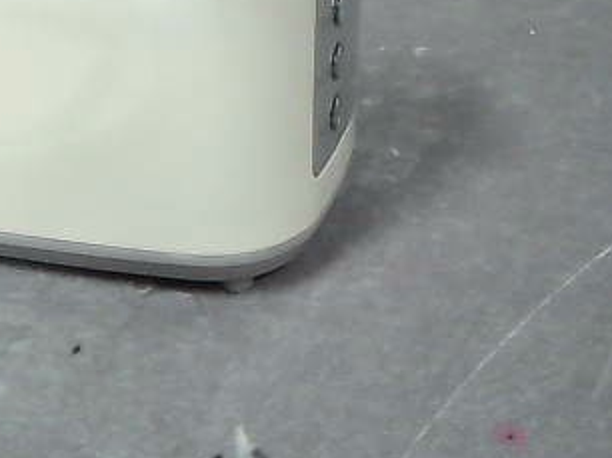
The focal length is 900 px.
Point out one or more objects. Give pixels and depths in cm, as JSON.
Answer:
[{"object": "toaster", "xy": [47, 49], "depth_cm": 30.9}]

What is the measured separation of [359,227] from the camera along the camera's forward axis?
40.9 centimetres

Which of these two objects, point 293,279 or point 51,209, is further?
point 293,279

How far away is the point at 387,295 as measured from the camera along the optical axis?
1.200ft

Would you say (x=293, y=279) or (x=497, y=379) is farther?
(x=293, y=279)

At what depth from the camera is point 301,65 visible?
322 millimetres

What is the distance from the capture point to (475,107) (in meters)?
0.520

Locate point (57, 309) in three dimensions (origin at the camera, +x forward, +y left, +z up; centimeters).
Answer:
(35.2, 9.9, -3.2)

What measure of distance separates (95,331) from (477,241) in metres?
0.170

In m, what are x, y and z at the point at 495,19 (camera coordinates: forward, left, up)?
(0.639, -0.127, 0.141)

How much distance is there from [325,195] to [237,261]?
0.165 ft

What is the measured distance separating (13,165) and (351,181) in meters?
0.171

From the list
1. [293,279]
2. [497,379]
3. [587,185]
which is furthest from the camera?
[587,185]

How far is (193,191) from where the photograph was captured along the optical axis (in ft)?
1.083

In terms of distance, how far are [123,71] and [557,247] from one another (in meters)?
0.202

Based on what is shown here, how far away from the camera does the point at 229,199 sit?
333mm

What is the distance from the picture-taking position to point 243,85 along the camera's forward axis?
312 millimetres

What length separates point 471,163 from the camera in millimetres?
463
